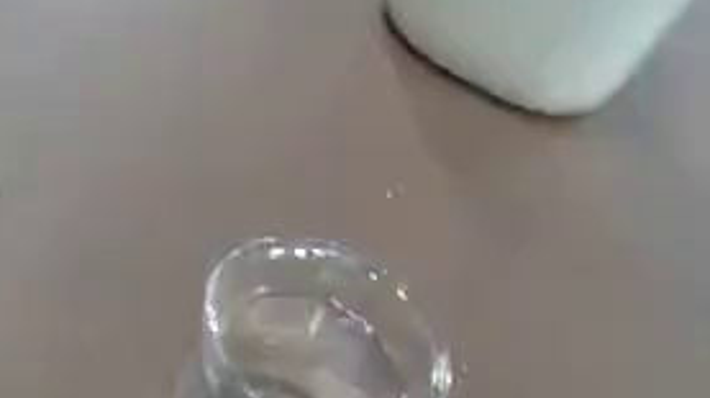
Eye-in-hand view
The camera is 223 millimeters above the work surface.
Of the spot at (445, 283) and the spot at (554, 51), the spot at (445, 283) is lower.
